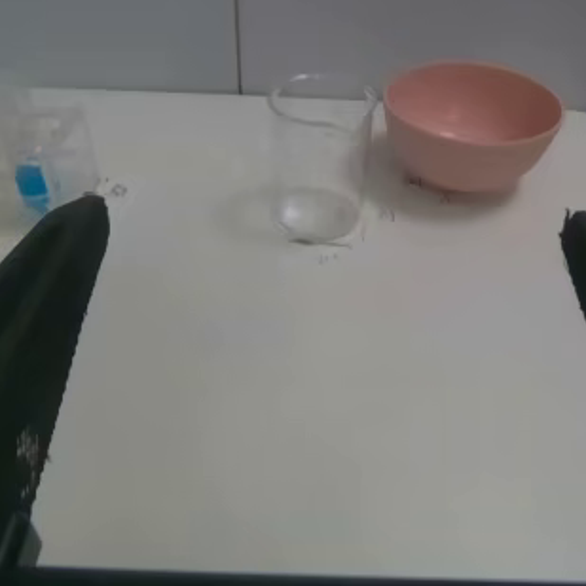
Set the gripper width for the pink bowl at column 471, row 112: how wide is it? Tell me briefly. The pink bowl at column 471, row 112 measures 5.6 inches across.
